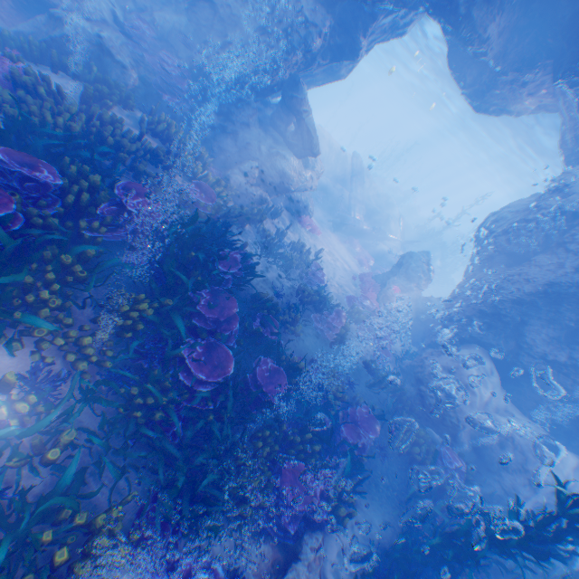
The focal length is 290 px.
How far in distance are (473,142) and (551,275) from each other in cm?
3738

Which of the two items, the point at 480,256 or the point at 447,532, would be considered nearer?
the point at 447,532

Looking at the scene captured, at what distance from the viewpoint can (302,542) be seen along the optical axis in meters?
5.92

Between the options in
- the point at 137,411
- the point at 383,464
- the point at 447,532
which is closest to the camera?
the point at 137,411

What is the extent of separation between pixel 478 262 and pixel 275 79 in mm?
12178

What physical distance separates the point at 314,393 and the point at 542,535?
540 centimetres

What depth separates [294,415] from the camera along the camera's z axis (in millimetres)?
8055

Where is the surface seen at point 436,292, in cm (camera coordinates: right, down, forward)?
(1545, 33, 3042)

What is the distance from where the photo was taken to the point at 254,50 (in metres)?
11.4

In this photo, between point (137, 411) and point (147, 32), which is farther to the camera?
point (147, 32)

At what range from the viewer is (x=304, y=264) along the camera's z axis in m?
13.6

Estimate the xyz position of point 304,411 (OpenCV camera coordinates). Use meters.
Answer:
(0.42, 3.41, 8.11)

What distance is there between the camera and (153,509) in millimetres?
4816

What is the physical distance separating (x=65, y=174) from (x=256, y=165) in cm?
813

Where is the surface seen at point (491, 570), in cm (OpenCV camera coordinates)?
(547, 760, 783)

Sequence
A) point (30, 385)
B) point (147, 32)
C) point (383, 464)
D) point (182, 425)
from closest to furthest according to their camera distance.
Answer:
1. point (30, 385)
2. point (182, 425)
3. point (383, 464)
4. point (147, 32)

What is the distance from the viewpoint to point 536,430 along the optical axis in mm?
9820

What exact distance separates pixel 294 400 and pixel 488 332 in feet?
27.3

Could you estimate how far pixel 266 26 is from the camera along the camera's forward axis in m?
11.3

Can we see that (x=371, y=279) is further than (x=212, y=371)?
Yes

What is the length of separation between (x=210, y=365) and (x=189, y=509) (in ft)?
8.13

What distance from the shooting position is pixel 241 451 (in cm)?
591

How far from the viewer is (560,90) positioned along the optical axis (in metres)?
10.4
